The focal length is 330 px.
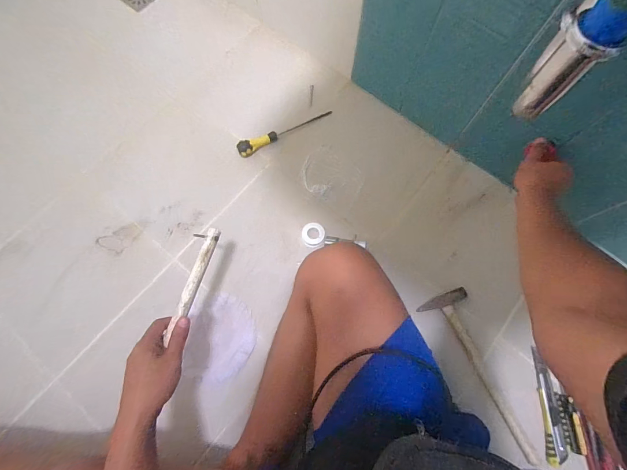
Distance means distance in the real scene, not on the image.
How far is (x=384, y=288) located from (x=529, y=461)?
418mm

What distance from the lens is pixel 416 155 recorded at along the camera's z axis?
0.785 m

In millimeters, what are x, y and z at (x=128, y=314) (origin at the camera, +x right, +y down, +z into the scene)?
(-385, 165, 684)

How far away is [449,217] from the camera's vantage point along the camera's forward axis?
2.447ft

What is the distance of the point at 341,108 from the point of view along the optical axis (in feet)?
2.694

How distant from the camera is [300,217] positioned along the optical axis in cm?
71.9

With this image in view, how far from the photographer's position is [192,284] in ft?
1.681

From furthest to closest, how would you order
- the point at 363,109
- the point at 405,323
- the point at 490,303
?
the point at 363,109 → the point at 490,303 → the point at 405,323

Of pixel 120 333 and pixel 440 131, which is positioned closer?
pixel 120 333

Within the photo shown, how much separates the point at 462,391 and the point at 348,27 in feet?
3.419

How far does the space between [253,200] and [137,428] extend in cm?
47.0

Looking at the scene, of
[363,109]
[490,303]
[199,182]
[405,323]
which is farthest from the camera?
[363,109]

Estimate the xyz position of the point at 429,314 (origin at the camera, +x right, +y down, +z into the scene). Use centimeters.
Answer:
(23.1, 15.9, 65.8)

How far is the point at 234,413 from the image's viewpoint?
2.081 feet

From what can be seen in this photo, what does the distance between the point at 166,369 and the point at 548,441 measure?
682 millimetres

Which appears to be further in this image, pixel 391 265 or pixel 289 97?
pixel 289 97

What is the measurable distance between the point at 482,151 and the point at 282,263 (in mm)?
512

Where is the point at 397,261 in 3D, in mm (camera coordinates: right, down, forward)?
(182, 57, 710)

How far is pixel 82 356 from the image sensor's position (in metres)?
0.653

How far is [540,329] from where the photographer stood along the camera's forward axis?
1.123ft

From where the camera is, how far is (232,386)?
634mm

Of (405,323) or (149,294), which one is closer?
(405,323)

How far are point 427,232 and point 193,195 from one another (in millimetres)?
529
